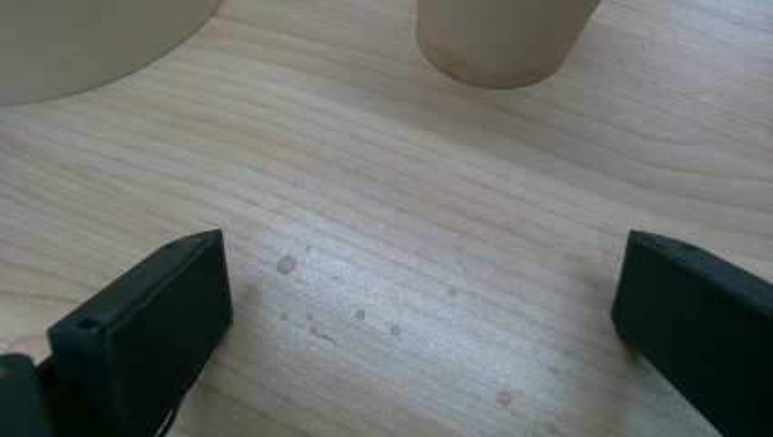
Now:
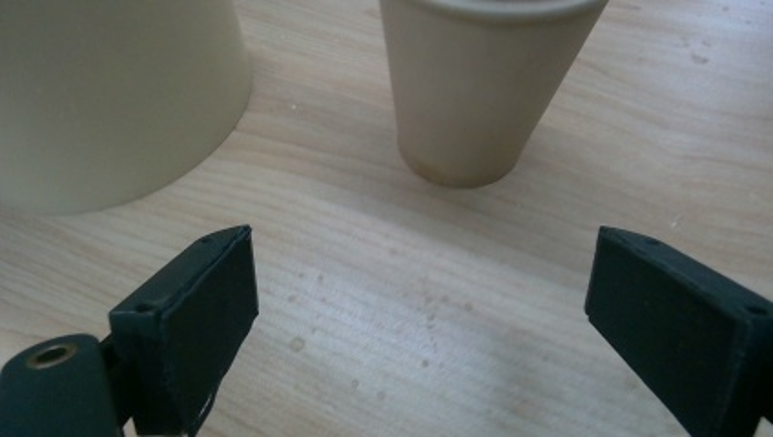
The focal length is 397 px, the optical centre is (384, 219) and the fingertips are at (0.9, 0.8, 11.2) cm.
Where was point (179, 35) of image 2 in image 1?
out of view
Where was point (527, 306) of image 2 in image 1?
[581, 227]
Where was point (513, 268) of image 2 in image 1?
[562, 182]
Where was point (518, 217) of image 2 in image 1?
[567, 123]
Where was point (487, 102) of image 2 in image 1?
out of view
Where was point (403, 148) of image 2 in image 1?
[423, 41]
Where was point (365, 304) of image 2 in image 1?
[377, 222]
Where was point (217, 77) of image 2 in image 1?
out of view
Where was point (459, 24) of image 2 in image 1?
out of view
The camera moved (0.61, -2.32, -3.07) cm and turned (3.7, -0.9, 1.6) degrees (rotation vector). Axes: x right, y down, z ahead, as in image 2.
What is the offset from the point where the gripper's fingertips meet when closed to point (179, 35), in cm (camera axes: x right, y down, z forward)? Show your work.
Same point in image 1: out of view, so can't triangulate
Depth ≈ 13.9 cm
Right of the camera = (x - centre x) × depth / focal length = (179 - 384) × 13.9 / 397 = -7.2 cm
Down from the camera = (y - centre y) × depth / focal length = (35 - 219) × 13.9 / 397 = -6.4 cm
From the fingertips = (right, down, depth) - fingertips = (-7.2, -6.4, 13.9) - (0.9, 0.8, 11.2) = (-8.1, -7.2, 2.7) cm
If I closed now, would that point be between the fingertips? no
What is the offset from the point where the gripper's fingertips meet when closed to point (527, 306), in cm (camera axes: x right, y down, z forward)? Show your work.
Same point in image 1: (581, 227)
Lens distortion: small
Corrected for the turn = (581, 227) rotated by (-3.7, 0.9, -1.6) degrees = (590, 247)
Parallax in x = 590 - 527 = 63 px
Pixels from centre = 590 - 384 = 206 px
Depth = (focal length × move right - pixels from centre × move ahead) / parallax = (397 × 0.61 - 206 × (-3.07)) / 63 = (242.17 - (-632.42)) / 63 = 874.59 / 63 = 13.9 cm
Right of the camera = (x - centre x) × depth / focal length = (527 - 384) × 13.9 / 397 = 5.0 cm
Down from the camera = (y - centre y) × depth / focal length = (306 - 219) × 13.9 / 397 = 3.0 cm
From the fingertips = (right, down, depth) - fingertips = (5.0, 3.0, 13.9) - (0.9, 0.8, 11.2) = (4.1, 2.2, 2.7) cm
If I closed now, would that point be between the fingertips? no
